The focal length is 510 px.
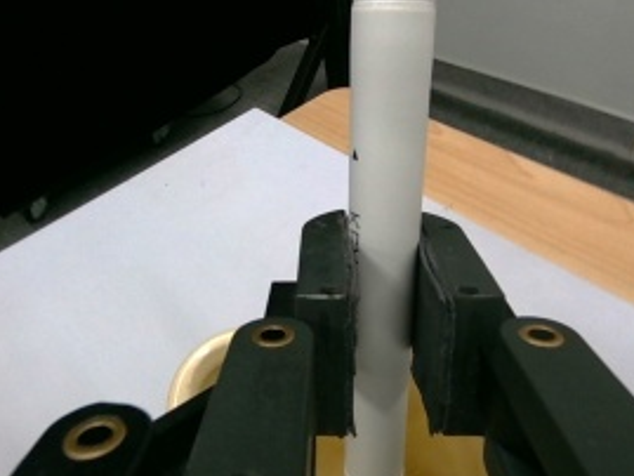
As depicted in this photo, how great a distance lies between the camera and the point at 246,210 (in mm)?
349

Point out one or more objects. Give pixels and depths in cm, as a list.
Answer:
- pen [385, 175]: 8.4 cm

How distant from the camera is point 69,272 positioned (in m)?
0.33

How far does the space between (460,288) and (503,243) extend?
23.3 centimetres

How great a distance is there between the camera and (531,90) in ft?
4.48

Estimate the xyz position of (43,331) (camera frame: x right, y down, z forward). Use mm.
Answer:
(-158, 54, 302)

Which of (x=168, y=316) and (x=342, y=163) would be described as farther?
(x=342, y=163)

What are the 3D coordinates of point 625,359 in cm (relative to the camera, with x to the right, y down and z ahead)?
(14.2, 5.6, 23.2)

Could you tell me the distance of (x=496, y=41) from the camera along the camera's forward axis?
4.438 feet

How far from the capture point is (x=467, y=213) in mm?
343

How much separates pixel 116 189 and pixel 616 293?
344 millimetres

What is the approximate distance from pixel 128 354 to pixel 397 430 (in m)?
0.22

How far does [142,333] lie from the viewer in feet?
0.94

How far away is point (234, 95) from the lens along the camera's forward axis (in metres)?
1.77

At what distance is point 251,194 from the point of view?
1.184 feet

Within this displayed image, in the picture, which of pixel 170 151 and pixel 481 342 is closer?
pixel 481 342

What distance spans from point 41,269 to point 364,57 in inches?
12.77

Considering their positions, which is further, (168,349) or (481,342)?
(168,349)
